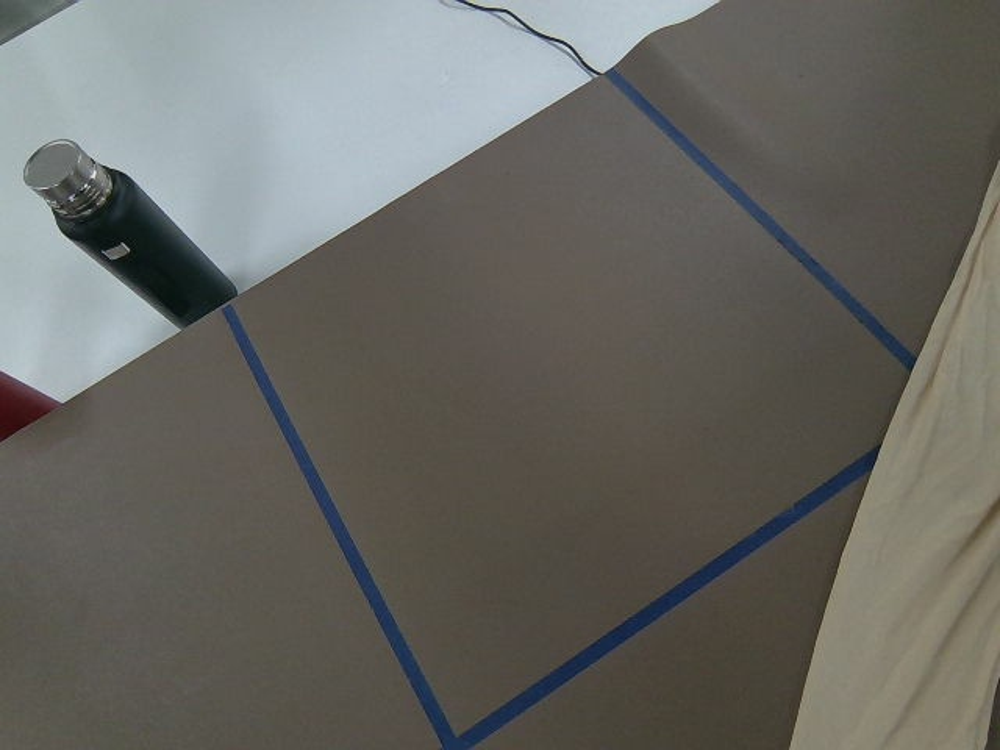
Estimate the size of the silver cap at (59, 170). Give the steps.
True size ≈ 6.5 cm
Opposite edges: (36, 150), (99, 206)
Size in the image = sqrt((99 - 36)^2 + (206 - 150)^2) = 84 px
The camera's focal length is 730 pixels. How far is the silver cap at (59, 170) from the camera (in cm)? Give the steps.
Distance from the camera = focal length * true size / size in the image = 730 * 6.5 / 84 = 56.5 cm
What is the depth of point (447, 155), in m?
0.788
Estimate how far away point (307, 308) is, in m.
0.613
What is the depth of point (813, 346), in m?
0.525
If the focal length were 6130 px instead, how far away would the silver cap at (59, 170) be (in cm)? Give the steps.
Distance from the camera = focal length * true size / size in the image = 6130 * 6.5 / 84 = 474.3 cm
